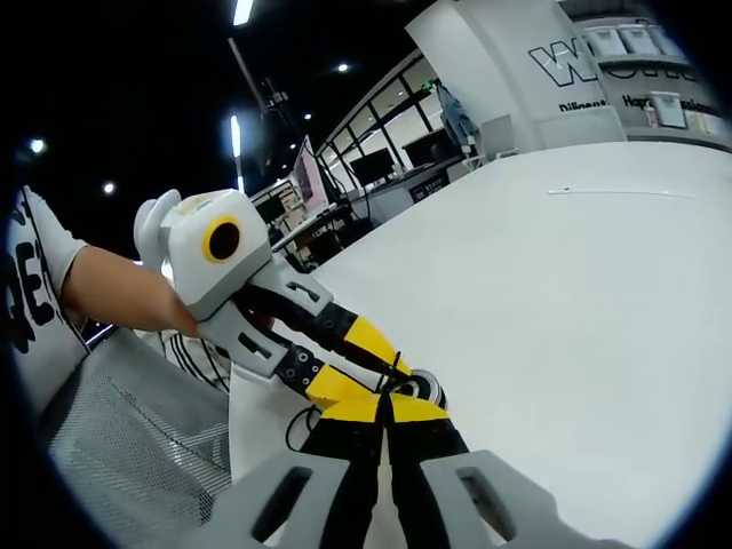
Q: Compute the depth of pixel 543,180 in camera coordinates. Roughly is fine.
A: It's about 39 cm away.
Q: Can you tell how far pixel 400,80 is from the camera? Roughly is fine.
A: I'd estimate 267 cm.
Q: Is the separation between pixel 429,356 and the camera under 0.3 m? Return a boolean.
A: true
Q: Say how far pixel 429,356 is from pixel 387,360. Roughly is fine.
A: It's about 5 cm.
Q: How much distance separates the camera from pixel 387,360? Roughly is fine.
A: Its depth is about 14 cm.
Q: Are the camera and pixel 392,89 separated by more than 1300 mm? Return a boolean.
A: true
